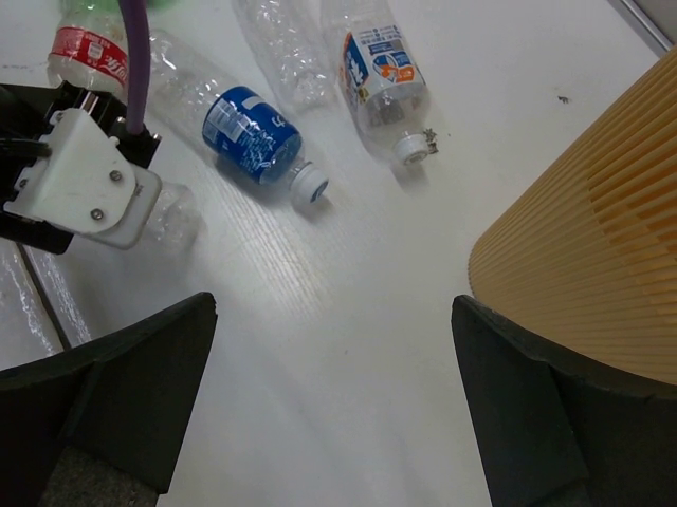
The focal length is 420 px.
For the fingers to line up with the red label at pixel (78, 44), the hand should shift 236 millimetres left.
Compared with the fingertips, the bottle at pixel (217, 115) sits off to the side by 107 millimetres left.
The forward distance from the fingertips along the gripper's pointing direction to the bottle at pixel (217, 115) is 232 millimetres.
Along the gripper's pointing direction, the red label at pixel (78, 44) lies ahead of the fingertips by 292 millimetres.
